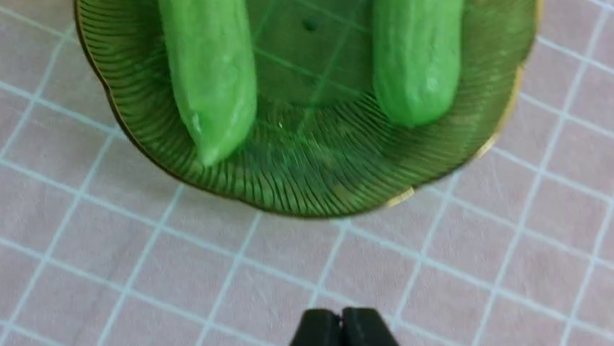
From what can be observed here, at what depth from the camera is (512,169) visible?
389 millimetres

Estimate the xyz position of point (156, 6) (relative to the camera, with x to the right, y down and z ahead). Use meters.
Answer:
(-0.085, -0.094, 0.374)

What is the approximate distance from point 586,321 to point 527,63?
15.8cm

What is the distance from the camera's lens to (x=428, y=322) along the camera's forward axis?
1.217ft

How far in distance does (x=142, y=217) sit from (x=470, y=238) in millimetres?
189

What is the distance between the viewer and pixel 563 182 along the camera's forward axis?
1.283 feet

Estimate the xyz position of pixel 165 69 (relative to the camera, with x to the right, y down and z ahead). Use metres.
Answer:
(-0.081, -0.059, 0.375)

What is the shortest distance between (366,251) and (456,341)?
7.3 cm

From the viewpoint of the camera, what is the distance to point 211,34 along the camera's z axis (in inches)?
13.26

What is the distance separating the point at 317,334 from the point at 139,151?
0.287m

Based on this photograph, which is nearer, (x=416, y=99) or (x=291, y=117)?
(x=416, y=99)

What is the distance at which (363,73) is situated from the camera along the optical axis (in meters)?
0.389

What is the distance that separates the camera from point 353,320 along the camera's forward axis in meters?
0.109

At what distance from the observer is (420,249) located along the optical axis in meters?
0.377

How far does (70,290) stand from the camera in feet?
1.171

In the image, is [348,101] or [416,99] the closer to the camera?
[416,99]

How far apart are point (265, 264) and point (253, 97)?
0.308ft

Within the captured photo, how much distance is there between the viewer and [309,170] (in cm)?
37.1

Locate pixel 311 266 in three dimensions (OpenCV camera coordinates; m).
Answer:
(0.002, 0.053, 0.370)

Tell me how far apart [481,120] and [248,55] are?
0.133 metres
